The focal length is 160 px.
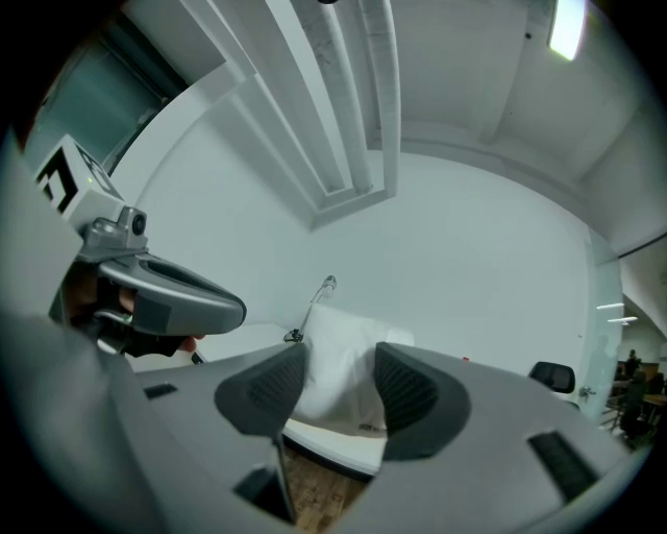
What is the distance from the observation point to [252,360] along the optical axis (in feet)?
0.234

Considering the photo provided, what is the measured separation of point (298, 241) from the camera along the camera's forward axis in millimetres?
1047

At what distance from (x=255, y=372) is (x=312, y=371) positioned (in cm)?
5.7

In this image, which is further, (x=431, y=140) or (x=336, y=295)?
(x=431, y=140)

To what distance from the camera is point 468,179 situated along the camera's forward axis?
886 millimetres

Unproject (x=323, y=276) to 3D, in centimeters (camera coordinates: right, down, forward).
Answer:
(-8.2, 7.1, 101.2)

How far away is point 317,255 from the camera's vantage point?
107.3cm

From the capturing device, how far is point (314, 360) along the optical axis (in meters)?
0.107

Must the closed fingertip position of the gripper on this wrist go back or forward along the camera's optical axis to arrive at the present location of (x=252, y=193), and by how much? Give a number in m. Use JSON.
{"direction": "forward", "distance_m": 0.551}

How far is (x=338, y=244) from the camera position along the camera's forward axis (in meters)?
1.049

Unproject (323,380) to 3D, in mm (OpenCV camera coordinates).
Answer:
(-9, 85, 102)

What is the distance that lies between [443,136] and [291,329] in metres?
2.303

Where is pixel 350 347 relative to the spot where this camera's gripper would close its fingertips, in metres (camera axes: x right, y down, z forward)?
(0.018, 0.009, 0.004)

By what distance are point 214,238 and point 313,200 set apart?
729mm

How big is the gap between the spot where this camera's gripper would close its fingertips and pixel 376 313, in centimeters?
81.6

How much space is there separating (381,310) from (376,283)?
0.159 meters

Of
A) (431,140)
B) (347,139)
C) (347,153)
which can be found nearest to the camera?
(347,139)

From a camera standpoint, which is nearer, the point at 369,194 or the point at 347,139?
the point at 347,139

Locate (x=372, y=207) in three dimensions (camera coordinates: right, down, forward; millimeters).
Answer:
(255, -414, 1052)

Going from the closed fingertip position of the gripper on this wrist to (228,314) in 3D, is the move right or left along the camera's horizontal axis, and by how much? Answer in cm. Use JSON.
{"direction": "left", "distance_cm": 7.1}

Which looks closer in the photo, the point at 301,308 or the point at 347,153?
the point at 347,153

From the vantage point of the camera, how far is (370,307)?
0.876m

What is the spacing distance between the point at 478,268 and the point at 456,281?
169mm

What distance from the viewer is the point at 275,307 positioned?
3.178 feet

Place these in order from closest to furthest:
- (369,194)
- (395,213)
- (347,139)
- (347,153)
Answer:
1. (347,139)
2. (347,153)
3. (395,213)
4. (369,194)

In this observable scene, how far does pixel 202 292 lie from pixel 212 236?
2.054ft

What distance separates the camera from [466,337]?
2.195ft
